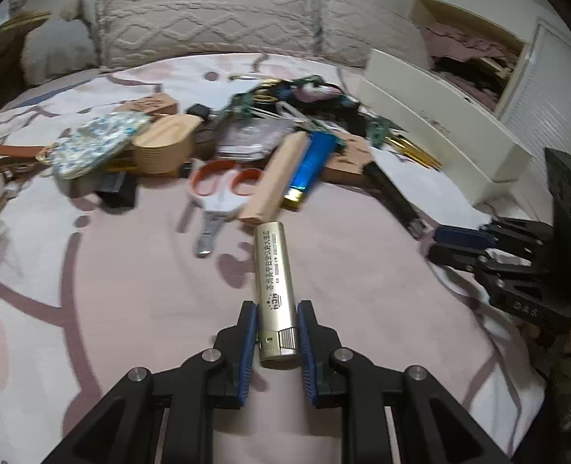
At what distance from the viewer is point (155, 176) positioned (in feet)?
0.569

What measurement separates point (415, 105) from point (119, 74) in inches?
19.02

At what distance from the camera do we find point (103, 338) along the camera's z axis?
0.087m

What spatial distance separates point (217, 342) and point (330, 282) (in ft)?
0.259

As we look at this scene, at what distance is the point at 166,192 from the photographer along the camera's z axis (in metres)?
0.167

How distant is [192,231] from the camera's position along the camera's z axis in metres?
0.148

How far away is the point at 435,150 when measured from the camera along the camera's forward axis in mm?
302

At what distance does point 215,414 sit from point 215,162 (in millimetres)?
178

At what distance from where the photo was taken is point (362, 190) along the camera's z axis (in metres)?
0.209

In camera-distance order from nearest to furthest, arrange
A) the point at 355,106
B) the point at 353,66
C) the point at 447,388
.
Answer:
the point at 447,388 < the point at 355,106 < the point at 353,66

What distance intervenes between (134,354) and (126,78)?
1.318 ft

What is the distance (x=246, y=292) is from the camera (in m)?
0.128

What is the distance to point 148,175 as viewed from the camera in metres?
0.170

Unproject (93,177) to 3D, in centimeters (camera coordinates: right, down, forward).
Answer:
(-15.8, -4.8, 15.2)

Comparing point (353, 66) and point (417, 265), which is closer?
point (417, 265)

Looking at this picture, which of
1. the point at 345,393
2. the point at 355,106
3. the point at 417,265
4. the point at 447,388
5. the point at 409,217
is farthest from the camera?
the point at 355,106

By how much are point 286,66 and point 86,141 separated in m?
0.354

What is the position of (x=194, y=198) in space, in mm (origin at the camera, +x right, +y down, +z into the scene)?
(-65, -25, 166)

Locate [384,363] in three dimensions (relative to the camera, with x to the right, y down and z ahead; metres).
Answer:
(0.055, 0.070, 0.110)

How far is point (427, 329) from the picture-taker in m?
0.128

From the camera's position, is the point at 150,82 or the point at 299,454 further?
the point at 150,82

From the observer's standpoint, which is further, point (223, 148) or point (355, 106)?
point (355, 106)

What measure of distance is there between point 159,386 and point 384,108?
461mm
